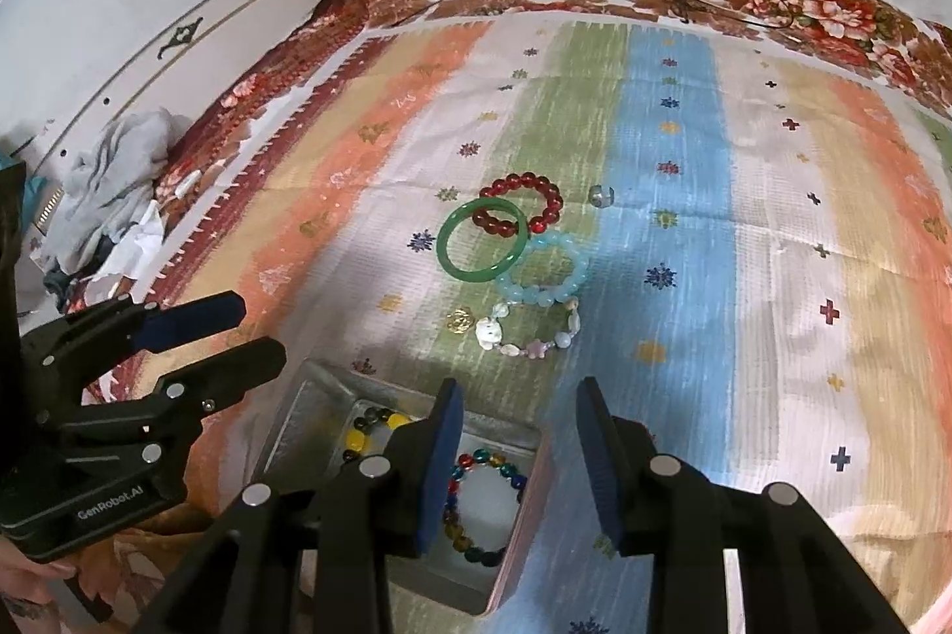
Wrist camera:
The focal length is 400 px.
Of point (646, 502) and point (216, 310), point (646, 502) is higher.
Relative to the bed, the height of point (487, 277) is 0mm.
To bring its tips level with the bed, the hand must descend 113mm.
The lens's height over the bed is 242mm.
